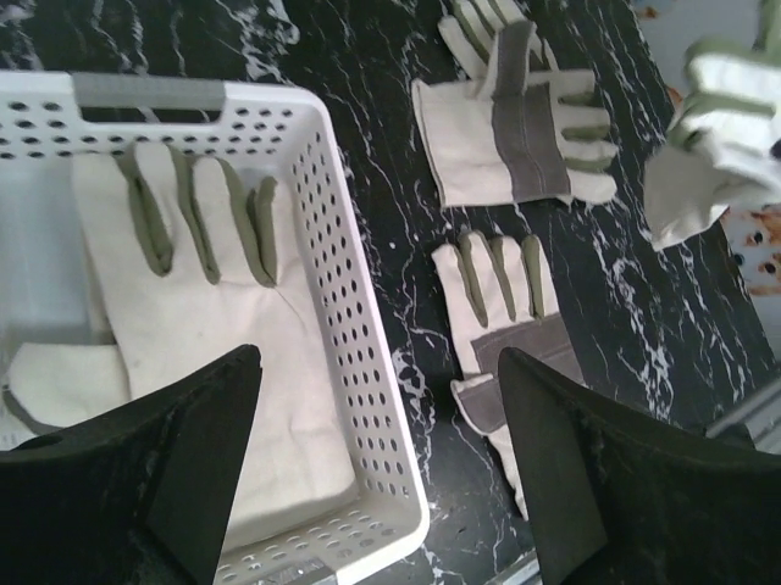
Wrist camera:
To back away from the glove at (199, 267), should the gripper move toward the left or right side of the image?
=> Right.
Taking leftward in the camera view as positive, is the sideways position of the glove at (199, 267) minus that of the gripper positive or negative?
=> Positive.
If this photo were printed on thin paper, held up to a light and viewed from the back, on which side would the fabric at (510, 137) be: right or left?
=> Left.
